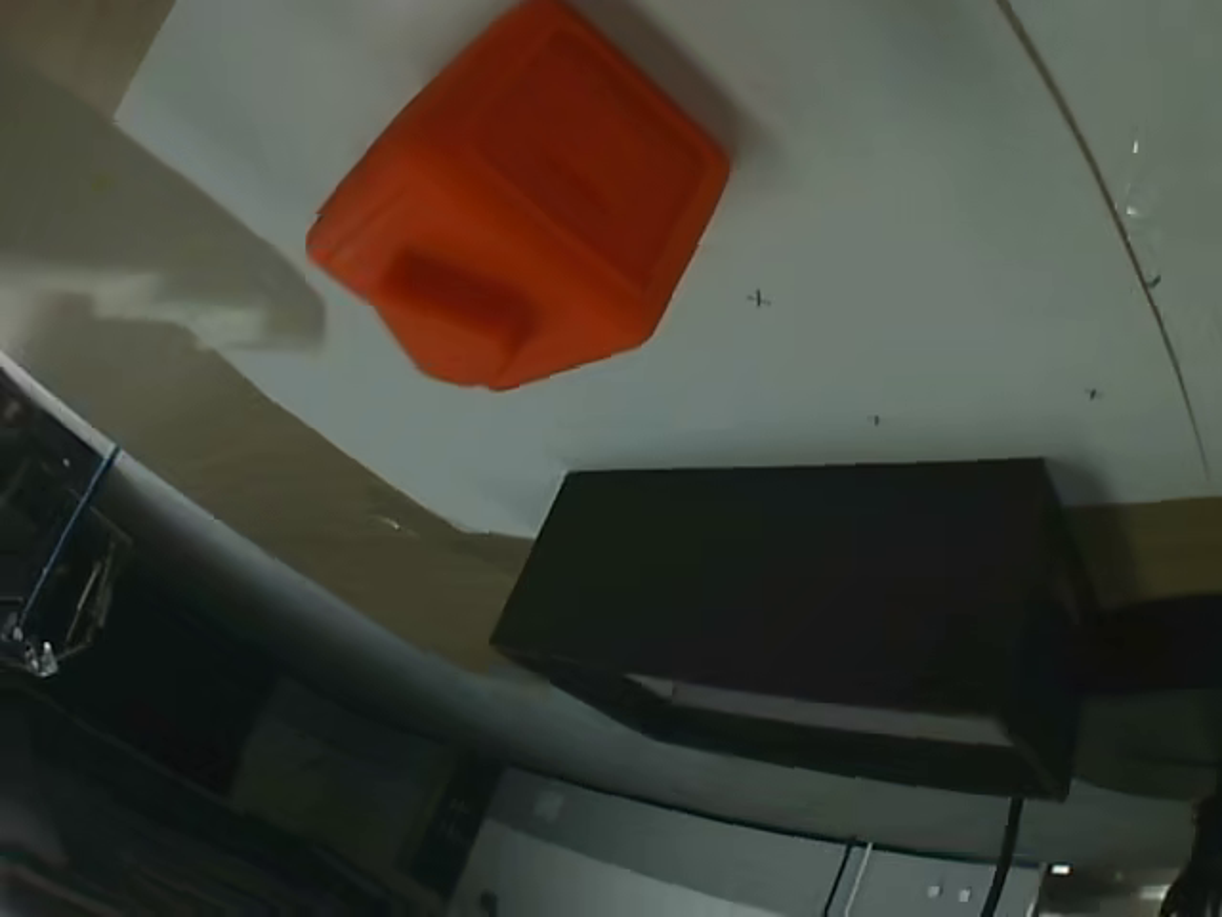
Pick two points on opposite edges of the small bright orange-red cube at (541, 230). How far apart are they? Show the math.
Actual size ≈ 4.6 cm
Edge pixels: (407, 105), (652, 333)
Size in the image = sqrt((652 - 407)^2 + (333 - 105)^2) = 335 px
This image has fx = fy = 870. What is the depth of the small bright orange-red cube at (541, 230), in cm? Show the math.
Depth = focal length * actual size / size in the image = 870 * 4.6 / 335 = 11.9 cm
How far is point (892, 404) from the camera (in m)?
0.180
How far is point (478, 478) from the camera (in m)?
0.317
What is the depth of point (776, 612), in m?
0.194
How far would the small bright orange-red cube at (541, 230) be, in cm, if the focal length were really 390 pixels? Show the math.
Depth = focal length * actual size / size in the image = 390 * 4.6 / 335 = 5.4 cm
